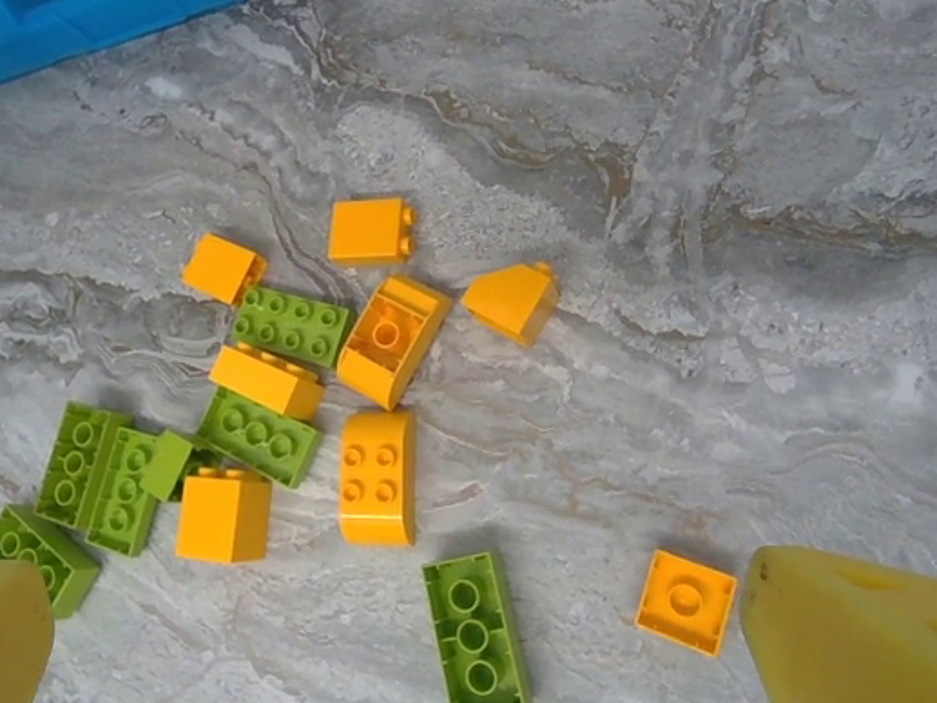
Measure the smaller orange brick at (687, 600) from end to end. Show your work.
True size ≈ 3.1 cm
Edge pixels: (674, 640), (699, 566)
Apparent size = sqrt((699 - 674)^2 + (640 - 566)^2) = 78 px
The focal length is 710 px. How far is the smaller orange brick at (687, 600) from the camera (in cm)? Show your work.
Distance from the camera = focal length * true size / apparent size = 710 * 3.1 / 78 = 28.2 cm
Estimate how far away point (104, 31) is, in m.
0.45
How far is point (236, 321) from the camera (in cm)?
38.3
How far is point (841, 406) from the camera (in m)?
0.29
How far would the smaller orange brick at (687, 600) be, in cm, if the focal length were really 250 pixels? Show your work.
Distance from the camera = focal length * true size / apparent size = 250 * 3.1 / 78 = 9.9 cm
